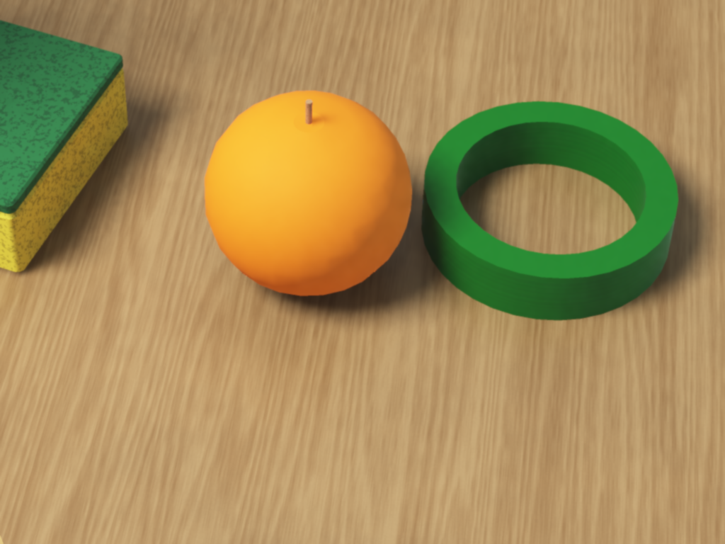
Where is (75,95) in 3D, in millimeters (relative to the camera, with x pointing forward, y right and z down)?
(779, -116, -71)

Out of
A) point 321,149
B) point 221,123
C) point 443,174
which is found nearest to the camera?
point 321,149

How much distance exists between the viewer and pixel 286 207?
709 mm

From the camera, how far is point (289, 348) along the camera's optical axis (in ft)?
2.434

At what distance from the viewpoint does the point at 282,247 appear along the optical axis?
2.347 feet

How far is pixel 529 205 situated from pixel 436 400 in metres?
0.113

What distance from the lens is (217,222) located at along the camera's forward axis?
2.394 ft

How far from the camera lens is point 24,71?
2.586 ft

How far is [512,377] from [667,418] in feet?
0.197

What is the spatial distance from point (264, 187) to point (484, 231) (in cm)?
9.5

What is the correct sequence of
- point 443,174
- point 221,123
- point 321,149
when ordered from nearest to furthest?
point 321,149, point 443,174, point 221,123

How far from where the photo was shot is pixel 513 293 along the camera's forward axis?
748 millimetres

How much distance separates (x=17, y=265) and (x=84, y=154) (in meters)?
0.058

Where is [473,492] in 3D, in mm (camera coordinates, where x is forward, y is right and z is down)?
(697, 40, 79)

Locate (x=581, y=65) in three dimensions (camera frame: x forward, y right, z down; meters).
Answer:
(0.861, 0.097, -0.092)

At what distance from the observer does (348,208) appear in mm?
712

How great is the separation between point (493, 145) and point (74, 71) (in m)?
0.174

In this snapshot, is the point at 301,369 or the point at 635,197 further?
the point at 635,197

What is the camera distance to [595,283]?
0.743 m

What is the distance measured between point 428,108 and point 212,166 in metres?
0.139

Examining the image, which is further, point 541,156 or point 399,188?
point 541,156

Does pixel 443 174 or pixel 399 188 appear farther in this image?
pixel 443 174

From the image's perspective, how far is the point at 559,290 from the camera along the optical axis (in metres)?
0.743
